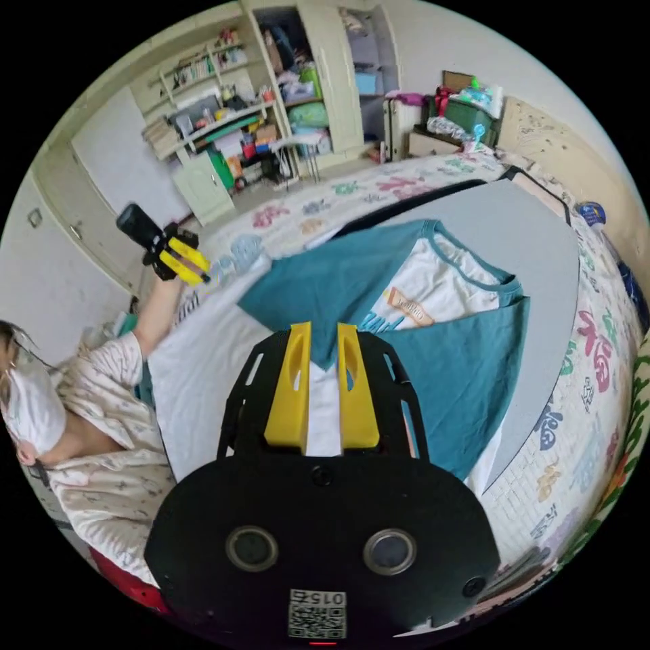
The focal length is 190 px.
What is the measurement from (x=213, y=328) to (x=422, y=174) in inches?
39.50

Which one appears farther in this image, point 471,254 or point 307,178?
point 307,178

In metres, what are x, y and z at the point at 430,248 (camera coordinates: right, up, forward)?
(0.252, 0.195, 0.387)

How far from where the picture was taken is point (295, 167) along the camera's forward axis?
6.344 feet

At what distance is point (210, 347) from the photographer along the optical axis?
0.362 m

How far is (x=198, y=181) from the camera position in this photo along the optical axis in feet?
5.119

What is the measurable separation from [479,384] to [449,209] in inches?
20.98

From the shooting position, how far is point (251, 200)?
2.053 m

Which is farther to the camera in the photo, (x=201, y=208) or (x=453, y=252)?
(x=201, y=208)

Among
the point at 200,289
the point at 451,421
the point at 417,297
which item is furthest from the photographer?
the point at 200,289

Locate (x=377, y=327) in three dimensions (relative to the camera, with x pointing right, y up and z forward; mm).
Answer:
(93, 7, 323)

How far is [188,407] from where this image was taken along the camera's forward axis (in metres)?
0.313

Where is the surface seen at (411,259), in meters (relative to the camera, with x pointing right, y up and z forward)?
(0.193, 0.158, 0.382)

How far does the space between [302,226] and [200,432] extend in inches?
22.68

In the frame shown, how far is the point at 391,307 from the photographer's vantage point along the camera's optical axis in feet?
1.111

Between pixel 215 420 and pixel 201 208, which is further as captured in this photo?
pixel 201 208

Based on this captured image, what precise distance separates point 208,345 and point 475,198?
96.9 cm

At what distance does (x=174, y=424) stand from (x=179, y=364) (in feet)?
0.442

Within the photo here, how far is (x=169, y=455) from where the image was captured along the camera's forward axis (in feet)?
0.880

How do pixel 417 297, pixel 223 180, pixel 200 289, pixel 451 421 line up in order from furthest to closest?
1. pixel 223 180
2. pixel 200 289
3. pixel 417 297
4. pixel 451 421

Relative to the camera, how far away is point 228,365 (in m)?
0.336

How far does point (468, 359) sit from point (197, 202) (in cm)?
284.5

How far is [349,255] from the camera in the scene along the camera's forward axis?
400mm
